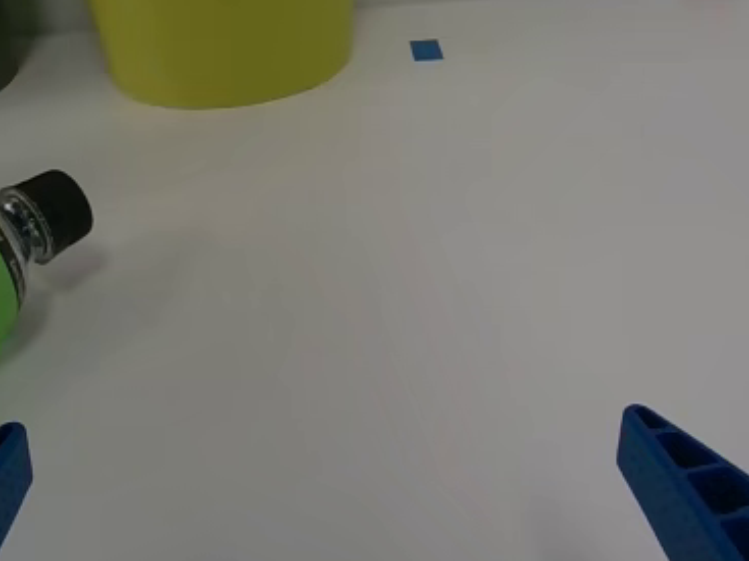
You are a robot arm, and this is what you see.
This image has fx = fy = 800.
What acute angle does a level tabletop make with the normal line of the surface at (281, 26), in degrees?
Approx. 6°
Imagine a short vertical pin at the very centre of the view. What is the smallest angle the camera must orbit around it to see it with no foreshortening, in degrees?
Approx. 36°
